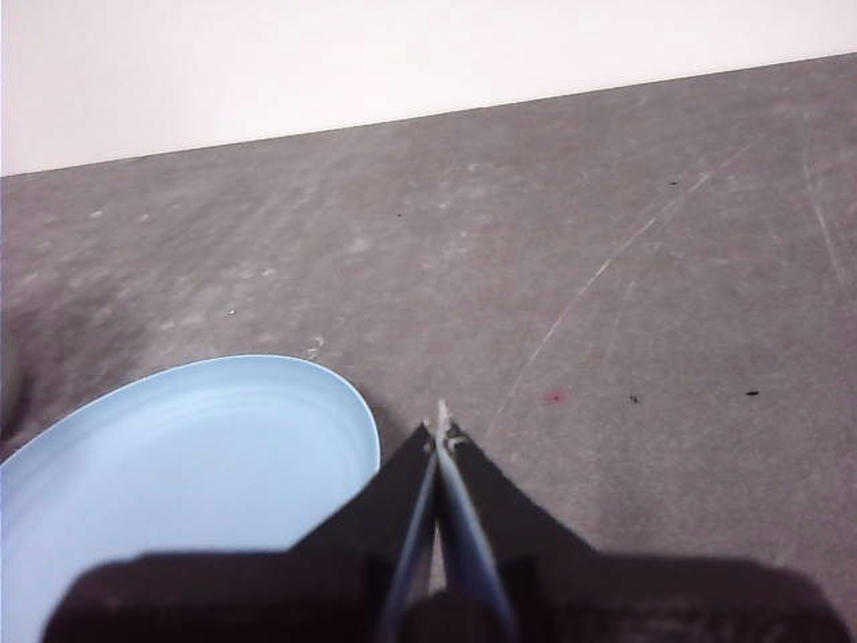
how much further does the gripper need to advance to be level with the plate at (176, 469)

~14.4 cm

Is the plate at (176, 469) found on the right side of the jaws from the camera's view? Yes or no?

No

